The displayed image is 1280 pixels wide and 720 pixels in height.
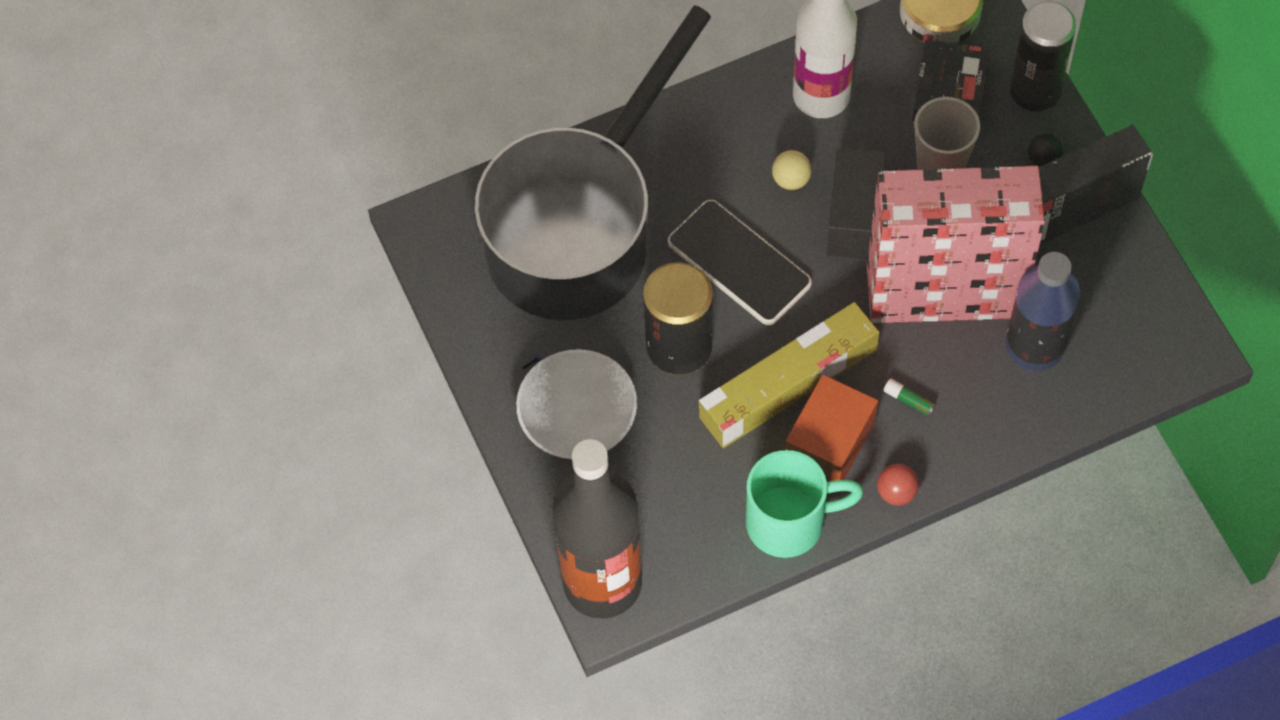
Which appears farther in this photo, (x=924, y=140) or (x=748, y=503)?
(x=924, y=140)

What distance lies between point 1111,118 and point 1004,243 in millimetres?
669

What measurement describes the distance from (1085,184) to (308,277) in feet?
4.15

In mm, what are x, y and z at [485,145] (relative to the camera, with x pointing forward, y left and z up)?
(3591, 210, 291)

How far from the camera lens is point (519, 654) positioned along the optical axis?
3.27 metres

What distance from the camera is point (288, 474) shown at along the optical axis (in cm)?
338.7

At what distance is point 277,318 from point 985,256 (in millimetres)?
1259

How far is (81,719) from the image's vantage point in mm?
3252

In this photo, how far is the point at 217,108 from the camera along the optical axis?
3626 mm

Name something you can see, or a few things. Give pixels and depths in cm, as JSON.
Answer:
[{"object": "ball", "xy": [898, 484], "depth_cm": 252.5}]

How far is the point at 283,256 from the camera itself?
3.52m

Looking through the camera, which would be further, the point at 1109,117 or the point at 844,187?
the point at 1109,117

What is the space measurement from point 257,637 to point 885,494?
1.06m

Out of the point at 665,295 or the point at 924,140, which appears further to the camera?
the point at 924,140

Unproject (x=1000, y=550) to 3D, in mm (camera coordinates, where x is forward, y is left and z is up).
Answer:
(3319, -452, -239)

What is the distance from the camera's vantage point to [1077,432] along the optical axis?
2.58m

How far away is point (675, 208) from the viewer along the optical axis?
2.70 metres

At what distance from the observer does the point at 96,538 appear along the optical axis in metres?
3.36
